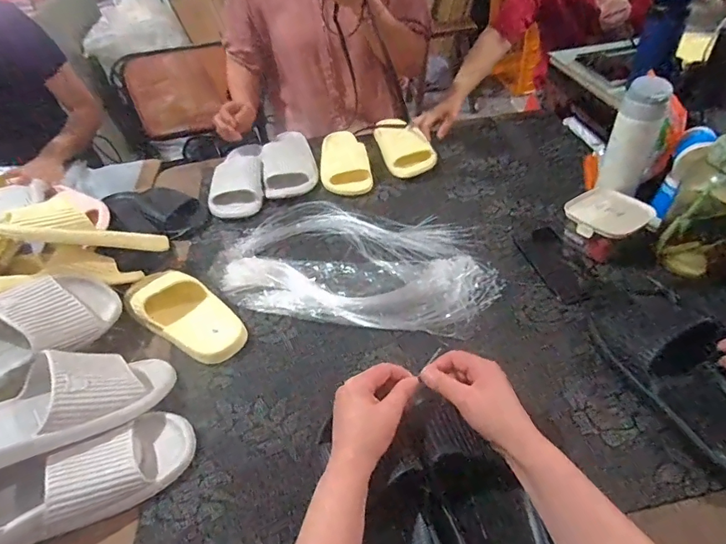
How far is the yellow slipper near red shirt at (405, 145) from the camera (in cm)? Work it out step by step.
Edges: (391, 118), (417, 176)
Physical size across the view ~ 14.4 cm
Size in pixels = sqrt((417 - 391)**2 + (176 - 118)**2) = 64 px
Focal length ~ 450 px
Distance from the camera = focal length * physical size / size in pixels = 450 * 14.4 / 64 = 101.2 cm
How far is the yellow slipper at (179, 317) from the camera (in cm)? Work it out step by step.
Edges: (141, 280), (238, 352)
Physical size across the view ~ 18.4 cm
Size in pixels = sqrt((238 - 141)**2 + (352 - 280)**2) = 121 px
Distance from the camera = focal length * physical size / size in pixels = 450 * 18.4 / 121 = 68.4 cm
